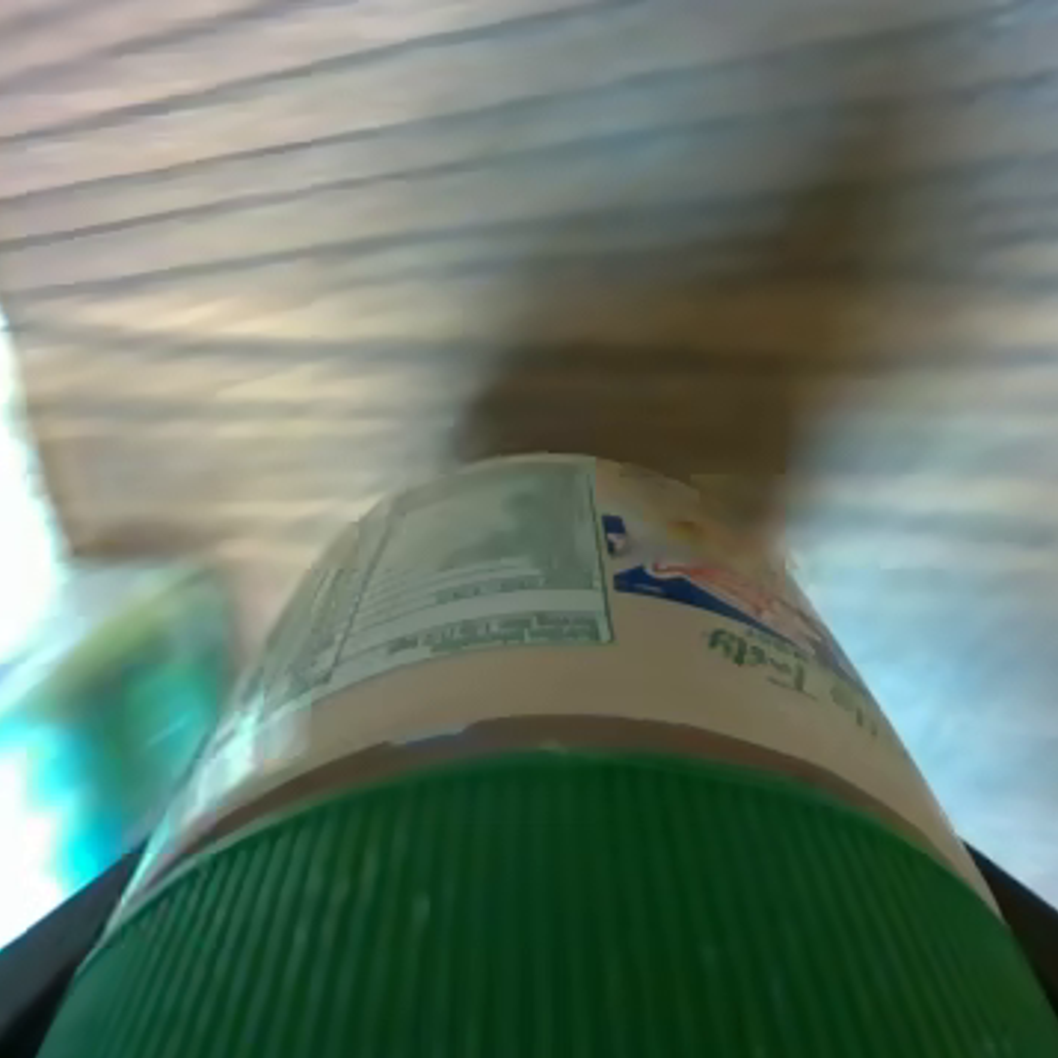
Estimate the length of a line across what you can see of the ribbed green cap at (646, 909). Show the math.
Real span: about 5.9 cm
Edge pixels: (143, 909), (985, 909)
Span in pixels = 985 - 143 = 842 px
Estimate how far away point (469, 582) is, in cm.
9.0
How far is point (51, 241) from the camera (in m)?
0.147
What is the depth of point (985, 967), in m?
0.063
